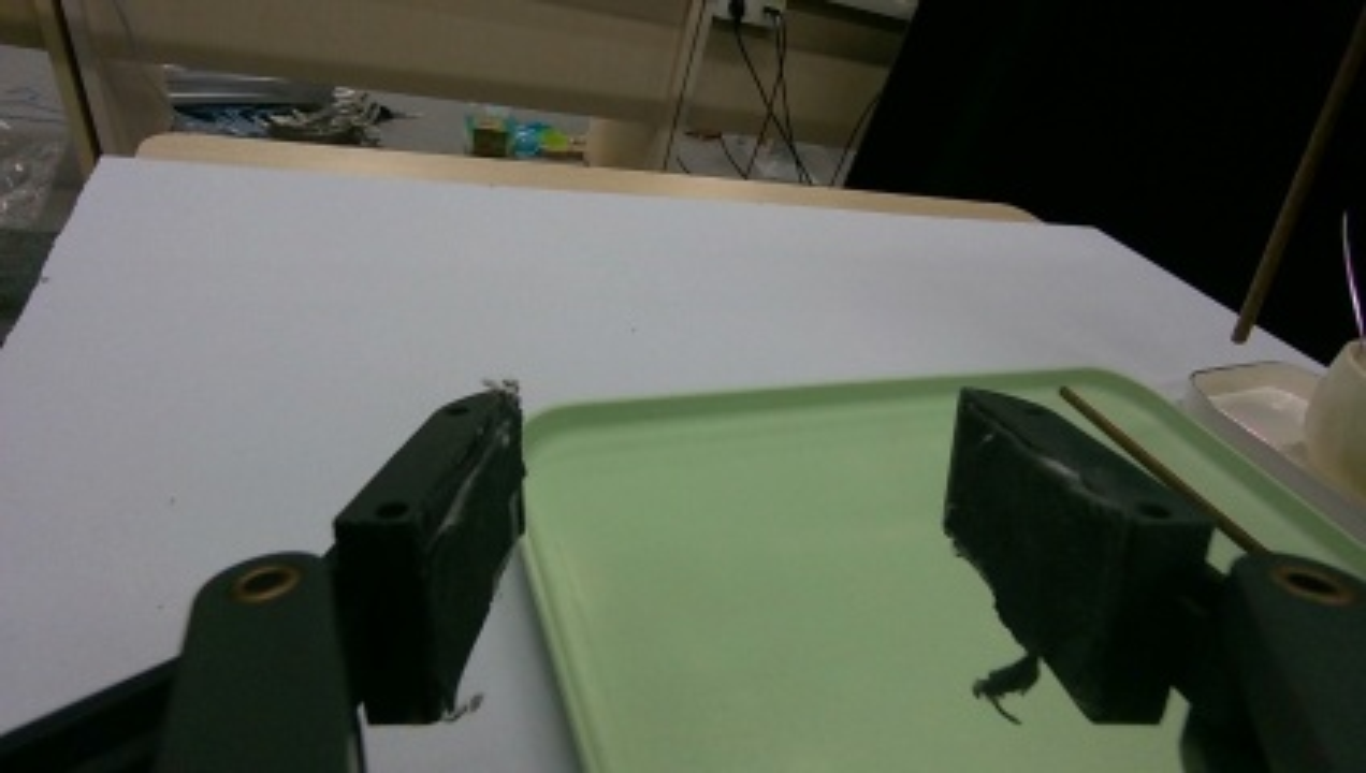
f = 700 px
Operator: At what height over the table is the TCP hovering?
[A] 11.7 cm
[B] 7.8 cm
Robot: A
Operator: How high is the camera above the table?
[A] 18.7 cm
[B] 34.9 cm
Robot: A
